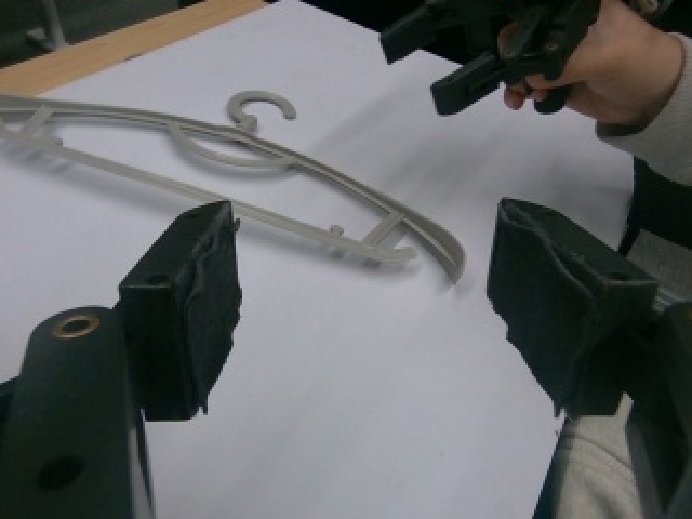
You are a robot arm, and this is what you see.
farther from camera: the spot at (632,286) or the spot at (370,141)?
spot at (370,141)
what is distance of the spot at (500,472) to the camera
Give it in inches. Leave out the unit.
10.2
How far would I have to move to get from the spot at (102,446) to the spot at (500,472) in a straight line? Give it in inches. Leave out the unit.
10.1
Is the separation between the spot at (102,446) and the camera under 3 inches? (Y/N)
Y
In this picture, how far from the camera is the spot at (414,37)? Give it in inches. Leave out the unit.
13.1
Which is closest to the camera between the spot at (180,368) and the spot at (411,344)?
spot at (180,368)
